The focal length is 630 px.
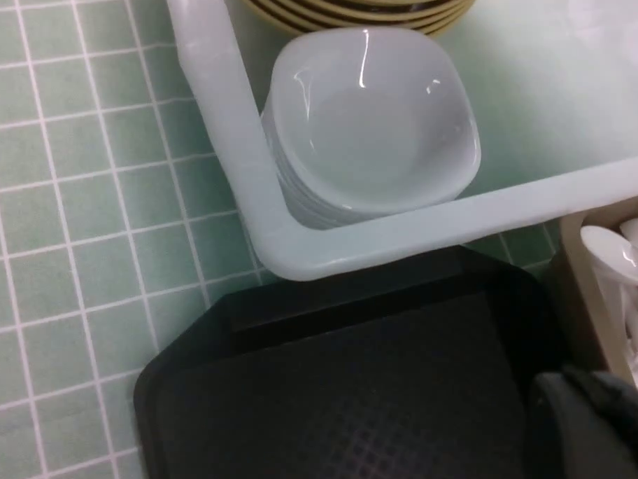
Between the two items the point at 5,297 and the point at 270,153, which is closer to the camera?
the point at 270,153

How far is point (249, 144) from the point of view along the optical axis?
0.322 meters

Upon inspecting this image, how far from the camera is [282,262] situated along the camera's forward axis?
30.3 cm

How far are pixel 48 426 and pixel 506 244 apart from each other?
0.343m

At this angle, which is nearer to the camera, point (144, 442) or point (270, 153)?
point (270, 153)

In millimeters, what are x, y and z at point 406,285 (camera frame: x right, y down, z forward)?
(60, 31, 432)

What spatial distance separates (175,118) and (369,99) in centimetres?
15.5

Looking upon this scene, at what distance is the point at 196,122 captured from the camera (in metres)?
0.476

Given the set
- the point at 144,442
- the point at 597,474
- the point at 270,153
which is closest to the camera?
the point at 597,474

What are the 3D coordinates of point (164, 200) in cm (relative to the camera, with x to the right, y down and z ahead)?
(-10.9, -2.7, 45.2)

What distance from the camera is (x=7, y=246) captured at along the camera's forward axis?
42.3 centimetres

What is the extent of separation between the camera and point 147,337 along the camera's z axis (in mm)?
419

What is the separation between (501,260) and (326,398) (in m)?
0.173

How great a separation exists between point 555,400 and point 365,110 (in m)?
0.323

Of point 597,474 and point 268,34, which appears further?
point 268,34

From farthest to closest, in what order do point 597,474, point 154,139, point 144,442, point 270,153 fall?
point 154,139, point 144,442, point 270,153, point 597,474

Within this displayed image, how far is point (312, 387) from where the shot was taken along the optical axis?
0.425 metres

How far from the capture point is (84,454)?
39.0 centimetres

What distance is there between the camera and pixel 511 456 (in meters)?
0.433

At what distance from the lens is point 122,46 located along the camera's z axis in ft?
1.594

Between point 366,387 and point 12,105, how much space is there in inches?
12.39

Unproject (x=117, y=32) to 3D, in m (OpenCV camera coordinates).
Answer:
(-0.151, -0.155, 0.489)

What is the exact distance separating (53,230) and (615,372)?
370mm
